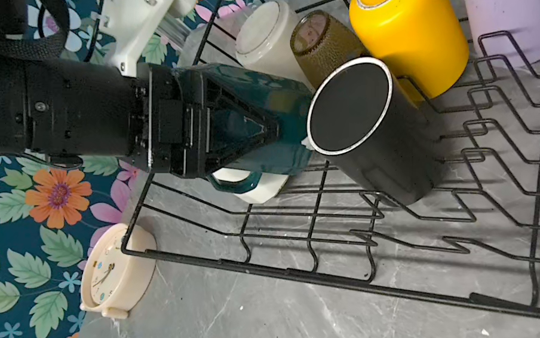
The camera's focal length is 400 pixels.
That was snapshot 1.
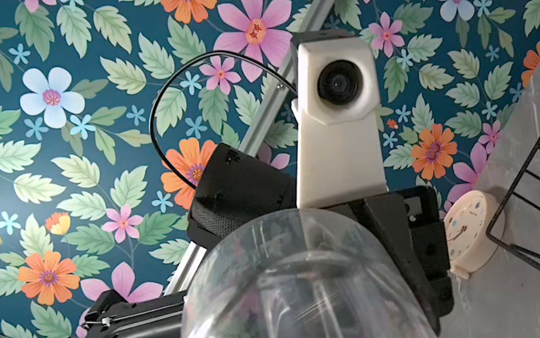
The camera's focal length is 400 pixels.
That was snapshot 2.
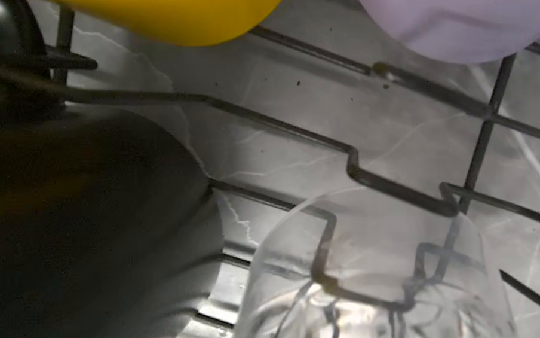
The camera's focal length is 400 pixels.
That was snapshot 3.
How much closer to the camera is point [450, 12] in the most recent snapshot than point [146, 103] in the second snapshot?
0.677 metres
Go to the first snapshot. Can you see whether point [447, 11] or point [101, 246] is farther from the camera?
point [101, 246]
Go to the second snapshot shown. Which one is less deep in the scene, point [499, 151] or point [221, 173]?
point [221, 173]
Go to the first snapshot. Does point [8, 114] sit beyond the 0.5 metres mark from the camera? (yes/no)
no
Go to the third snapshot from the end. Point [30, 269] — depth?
0.772 metres
